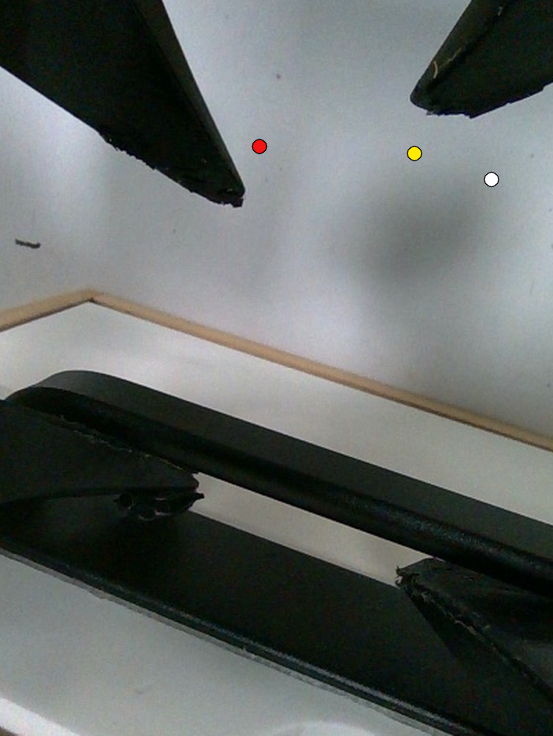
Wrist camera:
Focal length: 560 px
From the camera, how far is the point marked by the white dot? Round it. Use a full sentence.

Looking through the camera, the point marked by the white dot is about 0.23 metres away.

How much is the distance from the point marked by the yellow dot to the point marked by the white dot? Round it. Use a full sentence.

Measured in 3D, the distance from the point marked by the yellow dot to the point marked by the white dot is 0.03 metres.

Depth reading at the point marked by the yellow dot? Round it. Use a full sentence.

The image puts the point marked by the yellow dot at a depth of 0.23 metres.

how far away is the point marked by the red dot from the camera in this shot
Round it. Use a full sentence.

From where the picture was taken, the point marked by the red dot is about 0.25 metres away.

